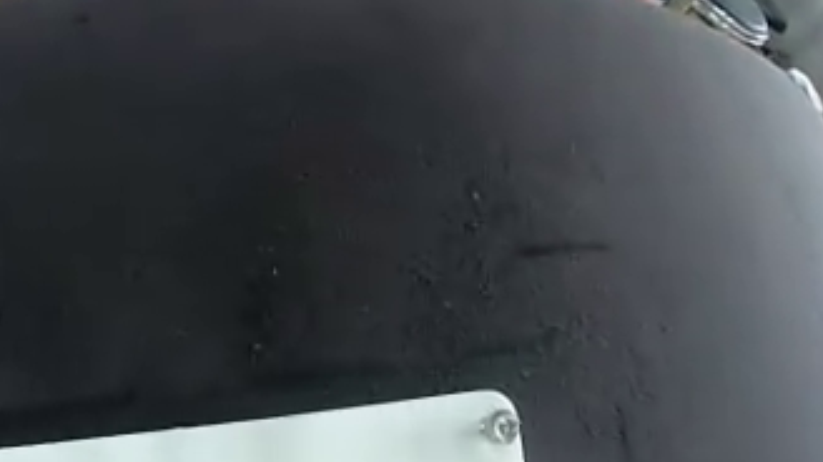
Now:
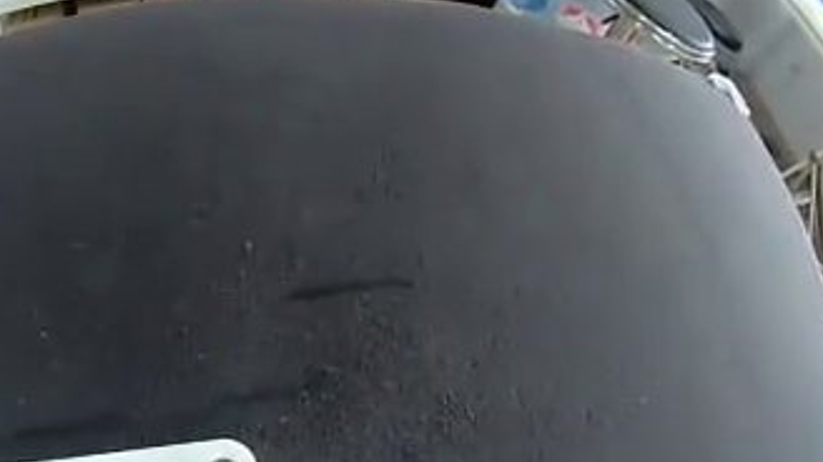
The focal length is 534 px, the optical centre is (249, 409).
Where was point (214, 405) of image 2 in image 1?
[463, 358]
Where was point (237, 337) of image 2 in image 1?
[478, 288]
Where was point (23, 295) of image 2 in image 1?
[242, 226]
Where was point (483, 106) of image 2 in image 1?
[636, 86]
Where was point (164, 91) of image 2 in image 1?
[356, 30]
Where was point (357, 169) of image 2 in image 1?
[553, 134]
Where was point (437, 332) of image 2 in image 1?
[635, 297]
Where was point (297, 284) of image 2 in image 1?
[523, 240]
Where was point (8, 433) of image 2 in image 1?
[239, 381]
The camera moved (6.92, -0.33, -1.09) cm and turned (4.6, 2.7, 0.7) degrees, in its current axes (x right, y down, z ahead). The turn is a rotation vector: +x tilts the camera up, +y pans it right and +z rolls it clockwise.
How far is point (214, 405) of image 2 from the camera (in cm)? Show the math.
Match in image 1: (463, 358)
Lens distortion: too large to triangulate
Depth by eye ≈ 16.7 cm
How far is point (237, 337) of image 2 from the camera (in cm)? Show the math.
Match in image 1: (478, 288)
Lens distortion: too large to triangulate
Depth by eye ≈ 17.2 cm
